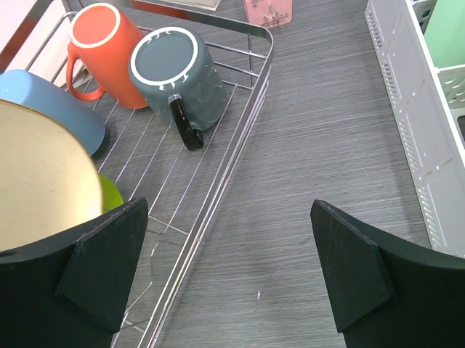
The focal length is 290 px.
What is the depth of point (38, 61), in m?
0.453
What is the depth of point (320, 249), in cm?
13.5
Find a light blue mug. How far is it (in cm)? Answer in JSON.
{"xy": [23, 88], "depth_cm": 27.4}
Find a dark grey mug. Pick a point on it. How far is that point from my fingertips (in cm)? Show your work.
Where the fingertips would meet: at (228, 208), depth ≈ 14.9 cm
Dark grey mug: at (173, 72), depth ≈ 27.1 cm
Ahead = object depth - fingertip depth = 27.1 - 14.9 = 12.2 cm
Right of the fingertips ≈ -5.5 cm
Down from the fingertips ≈ -11.5 cm
Distance = √(ahead² + right² + down²) = √(12.2² + (-5.5)² + (-11.5)²) = 17.6 cm
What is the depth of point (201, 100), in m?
0.296
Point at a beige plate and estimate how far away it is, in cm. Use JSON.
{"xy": [51, 190], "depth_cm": 20.9}
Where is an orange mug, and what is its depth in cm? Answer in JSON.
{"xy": [104, 36], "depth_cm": 28.3}
